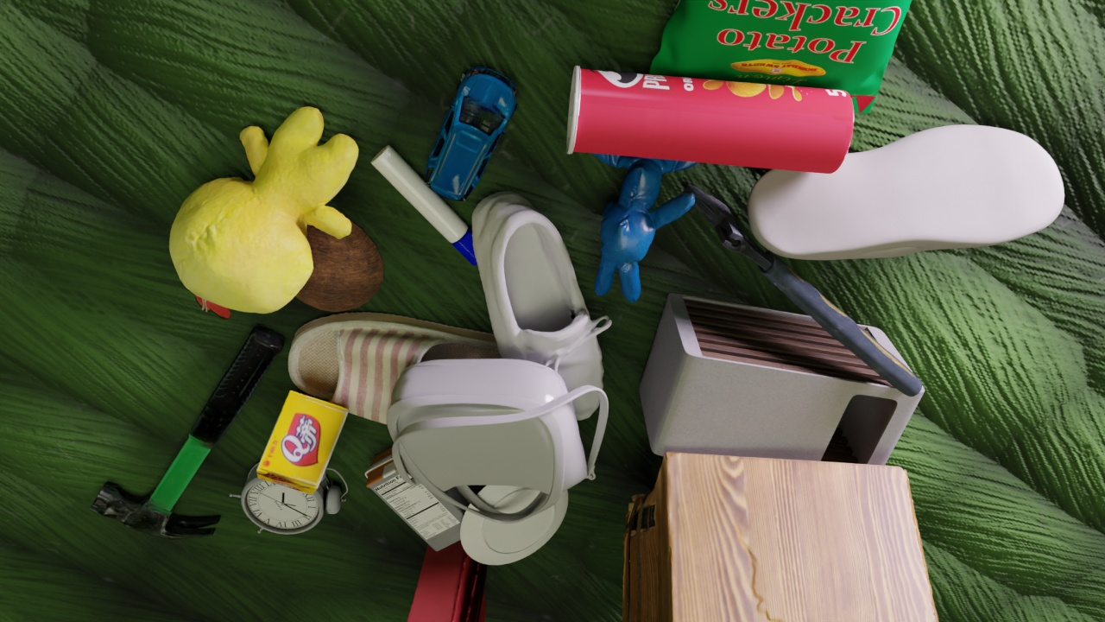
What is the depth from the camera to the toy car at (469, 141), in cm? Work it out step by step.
Edges: (498, 73), (441, 196)
Physical span across the view ≈ 11.8 cm
Span in the image = √((498 - 441)² + (196 - 73)²) = 136 px
Focal length ≈ 790 px
Distance = focal length × physical span / span in the image = 790 × 11.8 / 136 = 68.5 cm
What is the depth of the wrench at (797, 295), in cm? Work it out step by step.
Edges: (686, 188), (916, 395)
Physical span across the view ≈ 27.7 cm
Span in the image = √((916 - 686)² + (395 - 188)²) = 309 px
Distance = focal length × physical span / span in the image = 790 × 27.7 / 309 = 70.8 cm
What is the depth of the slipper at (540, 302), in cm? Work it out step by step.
Edges: (489, 194), (600, 387)
Physical span across the view ≈ 21.1 cm
Span in the image = √((600 - 489)² + (387 - 194)²) = 223 px
Distance = focal length × physical span / span in the image = 790 × 21.1 / 223 = 74.7 cm
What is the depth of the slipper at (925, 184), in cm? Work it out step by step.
Edges: (748, 212), (1061, 174)
Physical span across the view ≈ 28.2 cm
Span in the image = √((1061 - 748)² + (212 - 174)²) = 315 px
Distance = focal length × physical span / span in the image = 790 × 28.2 / 315 = 70.7 cm
